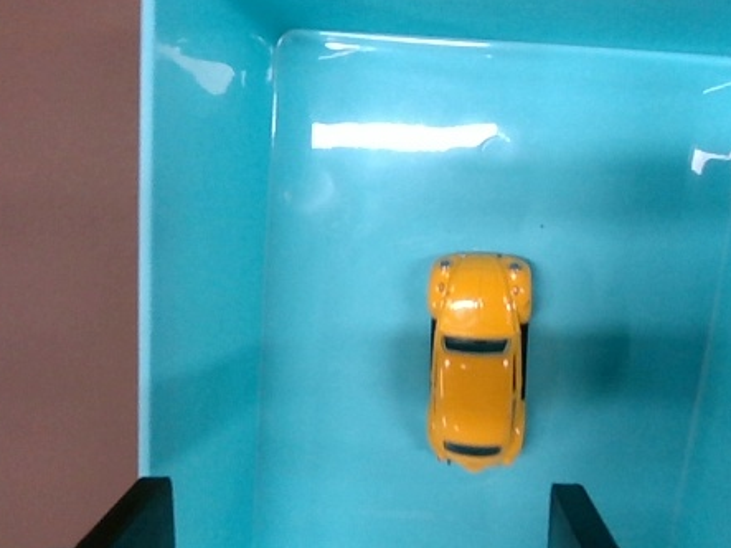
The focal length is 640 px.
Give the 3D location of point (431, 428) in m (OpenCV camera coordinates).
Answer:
(0.032, 0.073, 0.301)

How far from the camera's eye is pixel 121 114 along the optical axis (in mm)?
335

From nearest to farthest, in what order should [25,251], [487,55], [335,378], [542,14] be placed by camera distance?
[542,14], [487,55], [335,378], [25,251]

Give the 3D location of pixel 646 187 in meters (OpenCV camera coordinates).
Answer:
(0.129, -0.040, 0.286)

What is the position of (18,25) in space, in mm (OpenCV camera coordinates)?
(-178, -128, 338)

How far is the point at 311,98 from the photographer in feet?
1.02

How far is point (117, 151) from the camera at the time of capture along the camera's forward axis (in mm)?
338

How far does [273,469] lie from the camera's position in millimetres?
351

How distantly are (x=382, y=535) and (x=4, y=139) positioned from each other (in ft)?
0.96

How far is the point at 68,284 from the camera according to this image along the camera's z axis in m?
0.36

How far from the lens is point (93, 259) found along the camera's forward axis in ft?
1.16

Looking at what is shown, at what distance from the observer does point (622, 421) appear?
307 mm

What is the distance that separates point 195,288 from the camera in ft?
0.88

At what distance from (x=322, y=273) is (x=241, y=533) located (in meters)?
0.15

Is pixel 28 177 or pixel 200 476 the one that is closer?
pixel 200 476

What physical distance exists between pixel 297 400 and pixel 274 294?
5.8 cm

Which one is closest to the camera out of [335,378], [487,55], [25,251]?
[487,55]

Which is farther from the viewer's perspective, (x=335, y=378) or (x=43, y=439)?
(x=43, y=439)

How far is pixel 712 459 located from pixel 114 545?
25.8 centimetres

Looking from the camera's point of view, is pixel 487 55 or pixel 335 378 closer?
pixel 487 55

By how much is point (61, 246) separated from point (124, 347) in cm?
6.4

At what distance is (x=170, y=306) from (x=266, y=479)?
0.474 feet

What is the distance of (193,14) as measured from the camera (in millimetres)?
243
